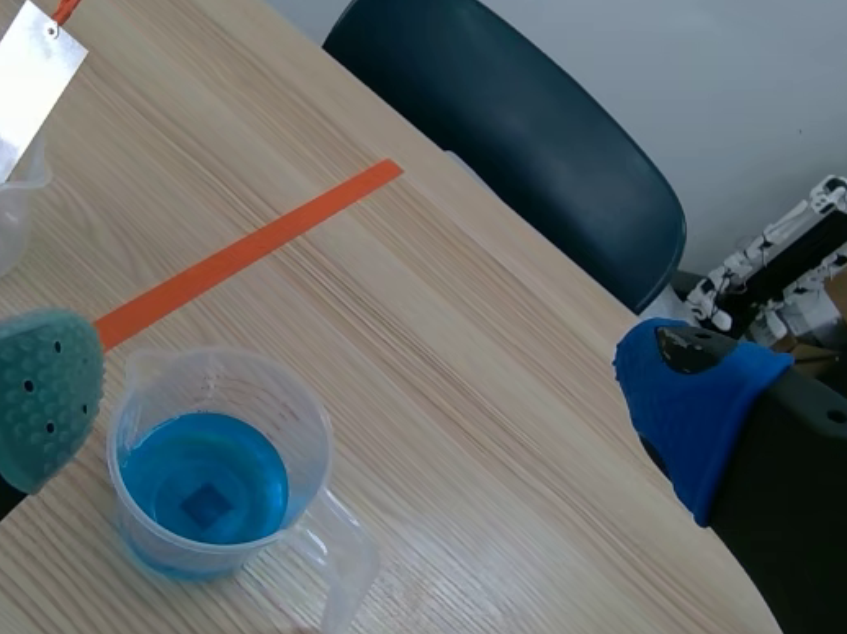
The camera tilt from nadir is 44°.
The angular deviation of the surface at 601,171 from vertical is 48°.
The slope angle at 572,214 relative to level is 63°.
